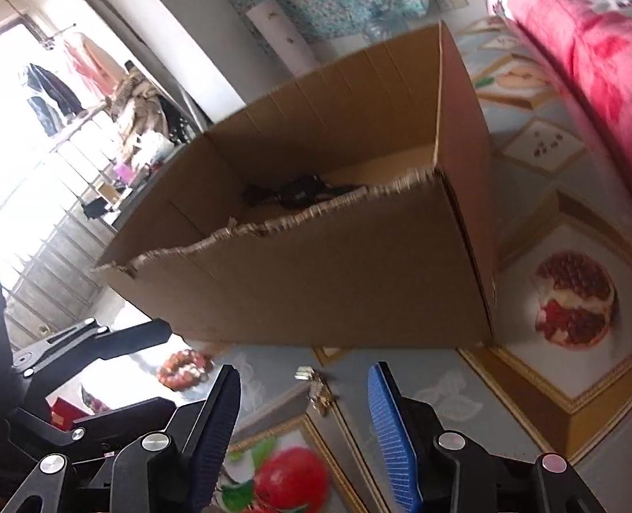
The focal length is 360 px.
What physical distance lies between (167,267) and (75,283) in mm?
2629

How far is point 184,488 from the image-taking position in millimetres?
60

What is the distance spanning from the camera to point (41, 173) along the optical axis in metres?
2.022

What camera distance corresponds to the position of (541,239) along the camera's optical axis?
189 millimetres

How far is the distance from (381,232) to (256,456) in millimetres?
163

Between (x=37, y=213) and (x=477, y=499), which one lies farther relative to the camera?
(x=37, y=213)

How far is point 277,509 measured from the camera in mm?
163

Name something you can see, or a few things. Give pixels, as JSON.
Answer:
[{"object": "beaded bracelet", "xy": [183, 359]}]

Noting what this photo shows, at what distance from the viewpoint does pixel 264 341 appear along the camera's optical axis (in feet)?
0.840

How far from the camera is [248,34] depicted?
1.948 metres

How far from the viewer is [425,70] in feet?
0.869

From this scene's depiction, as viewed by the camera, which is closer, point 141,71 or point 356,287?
point 356,287

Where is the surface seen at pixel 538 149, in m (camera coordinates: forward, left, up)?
(0.236, -0.178, 0.089)

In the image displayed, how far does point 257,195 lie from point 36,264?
246.7cm

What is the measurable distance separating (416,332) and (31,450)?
0.203 meters

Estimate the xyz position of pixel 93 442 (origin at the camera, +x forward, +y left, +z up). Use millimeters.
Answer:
(119, 99, -81)

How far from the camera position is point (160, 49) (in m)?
1.646

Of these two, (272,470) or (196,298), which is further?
(196,298)
